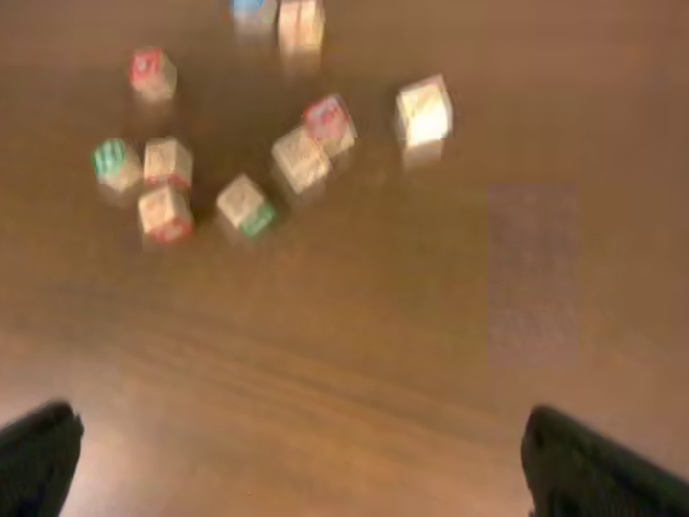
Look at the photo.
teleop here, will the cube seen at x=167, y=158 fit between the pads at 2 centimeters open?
no

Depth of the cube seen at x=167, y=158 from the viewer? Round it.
15 inches

